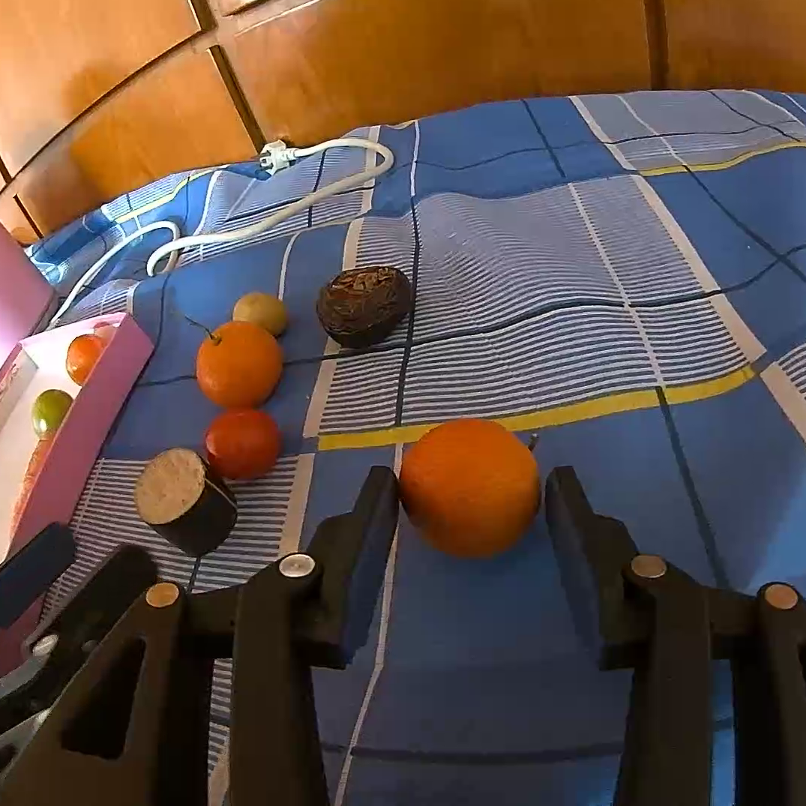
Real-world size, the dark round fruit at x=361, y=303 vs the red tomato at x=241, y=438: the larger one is the dark round fruit.
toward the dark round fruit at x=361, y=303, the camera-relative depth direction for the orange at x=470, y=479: farther
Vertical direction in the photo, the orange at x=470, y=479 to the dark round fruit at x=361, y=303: up.
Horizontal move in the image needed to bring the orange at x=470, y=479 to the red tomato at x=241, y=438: left.
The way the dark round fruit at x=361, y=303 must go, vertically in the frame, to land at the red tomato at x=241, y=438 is down.
